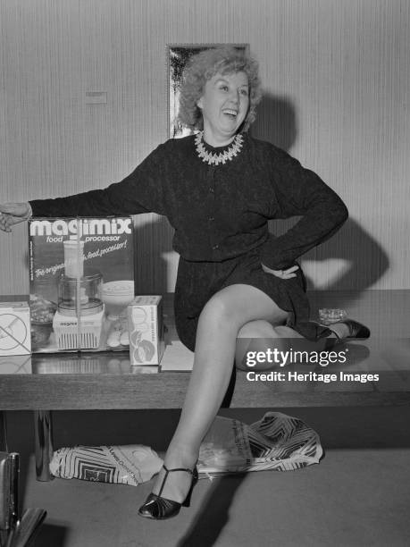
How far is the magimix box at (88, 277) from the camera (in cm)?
216.2
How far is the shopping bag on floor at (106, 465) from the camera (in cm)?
258.6
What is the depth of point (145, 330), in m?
2.07
